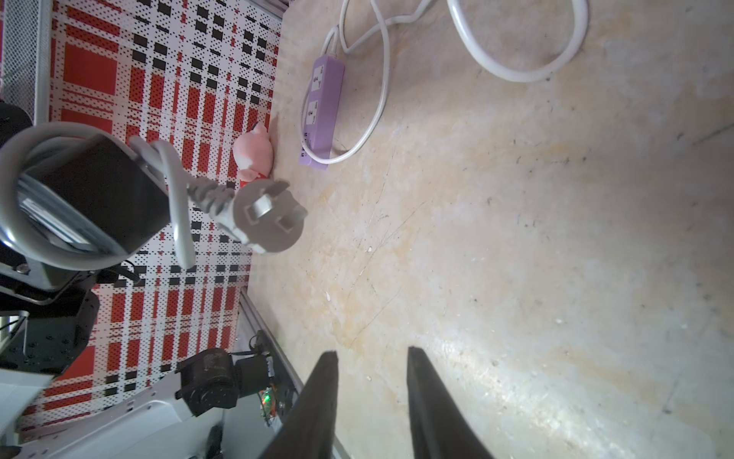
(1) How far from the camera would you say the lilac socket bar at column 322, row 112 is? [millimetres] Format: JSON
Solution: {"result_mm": 402}
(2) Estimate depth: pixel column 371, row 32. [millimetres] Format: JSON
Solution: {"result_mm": 356}
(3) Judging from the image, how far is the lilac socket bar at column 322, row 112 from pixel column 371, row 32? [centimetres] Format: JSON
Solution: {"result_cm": 12.2}
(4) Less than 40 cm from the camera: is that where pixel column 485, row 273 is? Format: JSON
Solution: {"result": true}
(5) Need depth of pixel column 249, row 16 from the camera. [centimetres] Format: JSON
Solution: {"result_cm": 67.0}
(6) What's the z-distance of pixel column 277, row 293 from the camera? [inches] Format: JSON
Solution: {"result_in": 21.6}
